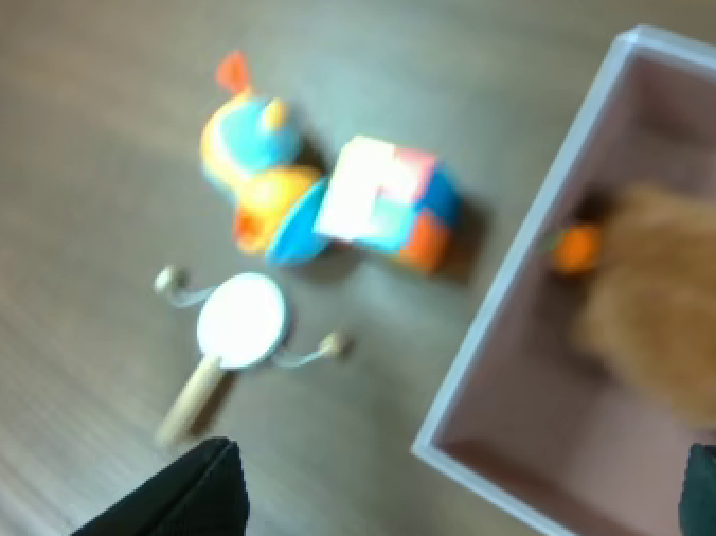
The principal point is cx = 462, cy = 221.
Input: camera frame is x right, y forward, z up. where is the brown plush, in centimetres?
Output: [9.7, 26.4, -2.3]
